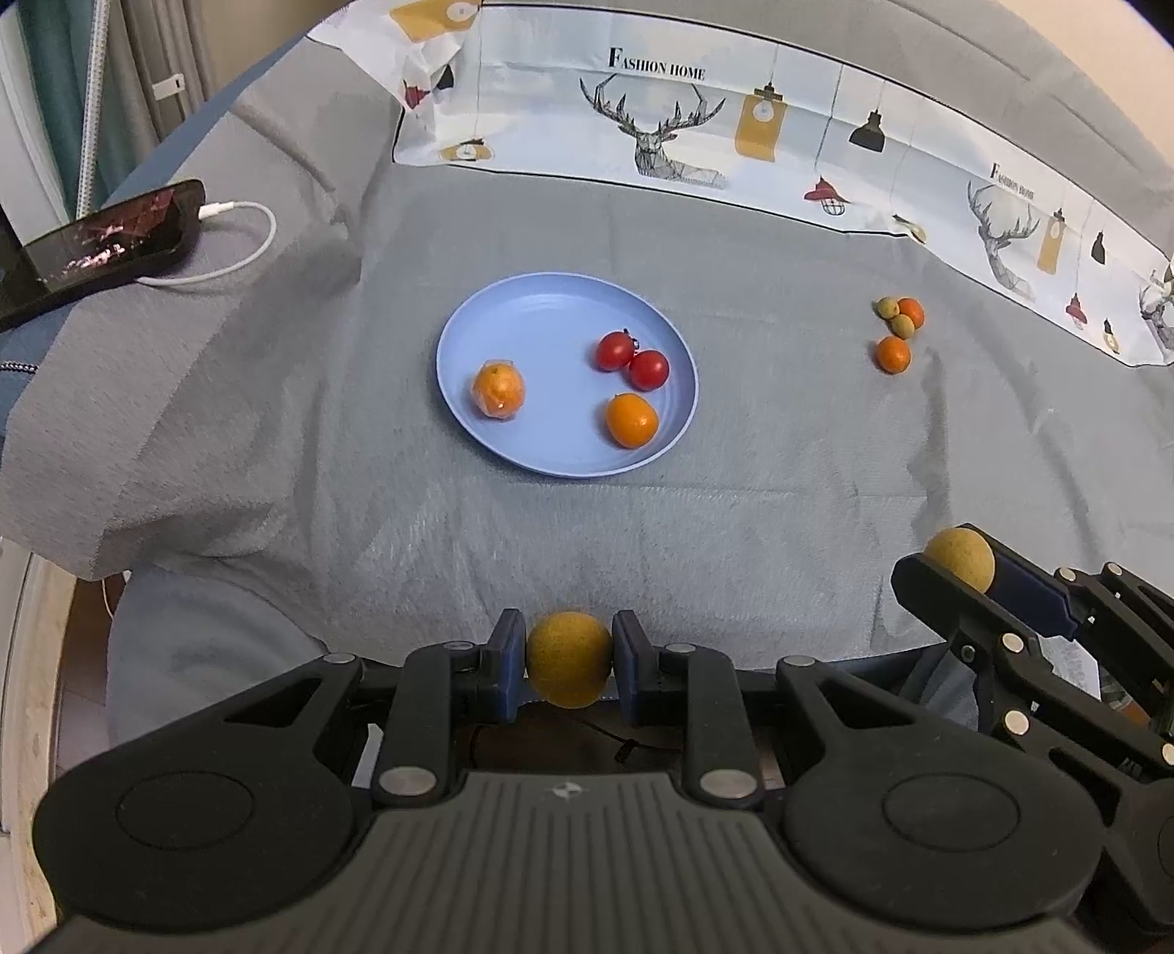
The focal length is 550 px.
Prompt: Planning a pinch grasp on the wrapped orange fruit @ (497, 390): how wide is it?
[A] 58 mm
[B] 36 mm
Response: [B]

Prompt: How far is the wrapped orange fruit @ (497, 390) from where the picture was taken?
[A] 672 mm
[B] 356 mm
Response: [B]

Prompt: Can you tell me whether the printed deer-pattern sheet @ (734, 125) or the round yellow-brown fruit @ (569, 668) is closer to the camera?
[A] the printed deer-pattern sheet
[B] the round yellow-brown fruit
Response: [B]

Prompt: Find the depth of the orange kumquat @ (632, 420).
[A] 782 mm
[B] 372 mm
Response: [B]

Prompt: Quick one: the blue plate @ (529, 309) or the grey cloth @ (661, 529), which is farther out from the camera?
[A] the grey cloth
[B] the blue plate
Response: [B]

